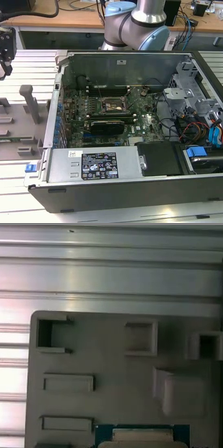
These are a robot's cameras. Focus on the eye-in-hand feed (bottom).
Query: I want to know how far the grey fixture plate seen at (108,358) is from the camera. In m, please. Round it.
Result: 0.36
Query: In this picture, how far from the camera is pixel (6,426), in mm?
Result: 369
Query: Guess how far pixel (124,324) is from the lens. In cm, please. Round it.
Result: 36
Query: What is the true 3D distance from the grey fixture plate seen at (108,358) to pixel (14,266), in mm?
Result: 153
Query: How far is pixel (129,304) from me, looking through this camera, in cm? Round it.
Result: 37
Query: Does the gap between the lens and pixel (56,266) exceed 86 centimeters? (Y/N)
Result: N.
